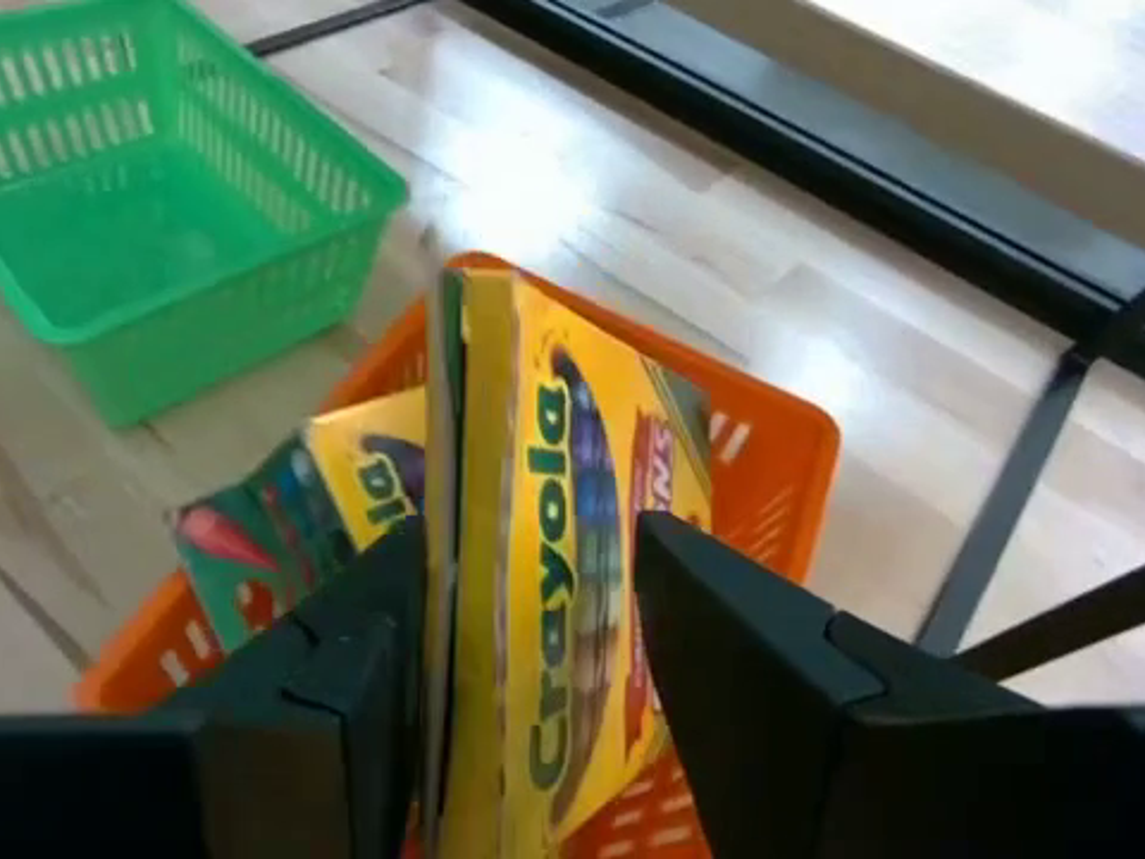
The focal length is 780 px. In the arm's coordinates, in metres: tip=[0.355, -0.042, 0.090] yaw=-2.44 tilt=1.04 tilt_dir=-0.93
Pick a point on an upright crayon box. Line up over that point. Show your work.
Upright crayon box: pixel (552, 549)
Going straight down, the gripper lands at: (552, 559)
Gap right in the picture ~ -0.003 m
Gap up in the picture ~ -0.007 m
Picture right, in the arm's axes = (cos(yaw), sin(yaw)) = (cos(-2.44), sin(-2.44)) = (-0.764, -0.645)
Picture up, in the arm's axes = (-sin(yaw), cos(yaw)) = (0.645, -0.764)
Move = gap right * picture right + gap up * picture up = -0.003 * (-0.764, -0.645) + (-0.007) * (0.645, -0.764) = (-0.002, 0.007) m
New position = tip + move = (0.355, -0.042) + (-0.002, 0.007) = (0.353, -0.035) m
Distance to move = sqrt((-0.002)**2 + 0.007**2) = 0.007 m
Lined up to begin with (within 0.02 m)? 0.007 < 0.02, so yes
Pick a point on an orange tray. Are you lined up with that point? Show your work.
Orange tray: pixel (766, 442)
Going straight down, the gripper lands at: (552, 559)
Gap right in the picture ~ 0.069 m
Gap up in the picture ~ 0.070 m
Picture right, in the arm's axes = (cos(yaw), sin(yaw)) = (cos(-2.44), sin(-2.44)) = (-0.764, -0.645)
Picture up, in the arm's axes = (-sin(yaw), cos(yaw)) = (0.645, -0.764)
Move = gap right * picture right + gap up * picture up = 0.069 * (-0.764, -0.645) + 0.070 * (0.645, -0.764) = (-0.008, -0.098) m
New position = tip + move = (0.355, -0.042) + (-0.008, -0.098) = (0.347, -0.140) m
Distance to move = sqrt((-0.008)**2 + (-0.098)**2) = 0.098 m
Lined up (within 0.02 m)? 0.098 >= 0.02, so no
